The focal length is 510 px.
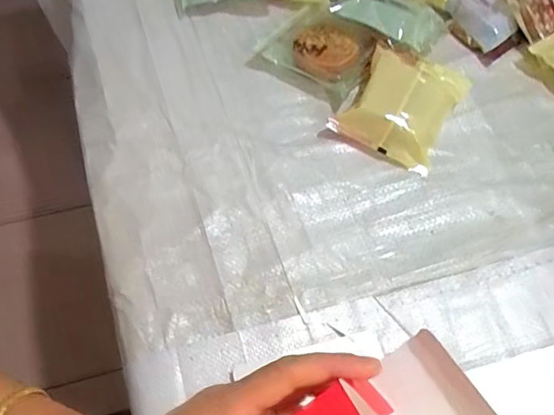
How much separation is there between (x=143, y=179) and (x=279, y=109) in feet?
0.55

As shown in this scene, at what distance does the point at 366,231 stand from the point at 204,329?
17.9 centimetres

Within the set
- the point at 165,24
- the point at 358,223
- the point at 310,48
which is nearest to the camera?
the point at 358,223

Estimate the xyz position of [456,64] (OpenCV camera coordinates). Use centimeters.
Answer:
(20.0, -15.9, 58.9)

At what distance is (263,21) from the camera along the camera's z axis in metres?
0.62

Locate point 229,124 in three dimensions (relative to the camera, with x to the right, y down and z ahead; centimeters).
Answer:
(-5.1, -8.9, 55.0)

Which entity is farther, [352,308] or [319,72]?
[319,72]

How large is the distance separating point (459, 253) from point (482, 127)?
0.504 ft

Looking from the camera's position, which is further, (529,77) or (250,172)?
(529,77)

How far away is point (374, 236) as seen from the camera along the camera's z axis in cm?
49.5

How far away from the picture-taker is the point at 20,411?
302mm

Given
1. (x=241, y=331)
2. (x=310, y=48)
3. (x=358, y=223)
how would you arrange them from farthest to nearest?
(x=310, y=48), (x=358, y=223), (x=241, y=331)

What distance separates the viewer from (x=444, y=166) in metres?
0.53

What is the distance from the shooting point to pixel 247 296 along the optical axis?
465 millimetres

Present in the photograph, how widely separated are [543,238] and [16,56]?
166.4 centimetres

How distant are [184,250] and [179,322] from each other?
0.226 ft

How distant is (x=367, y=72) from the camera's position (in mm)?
553

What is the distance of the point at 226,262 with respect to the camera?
1.565 feet

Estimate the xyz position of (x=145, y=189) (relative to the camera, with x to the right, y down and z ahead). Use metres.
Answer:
(-0.132, -0.018, 0.510)

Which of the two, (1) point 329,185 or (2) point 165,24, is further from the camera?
(2) point 165,24

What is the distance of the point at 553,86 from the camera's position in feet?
1.87

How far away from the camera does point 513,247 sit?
0.48 metres

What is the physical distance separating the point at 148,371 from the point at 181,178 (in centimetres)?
19.0
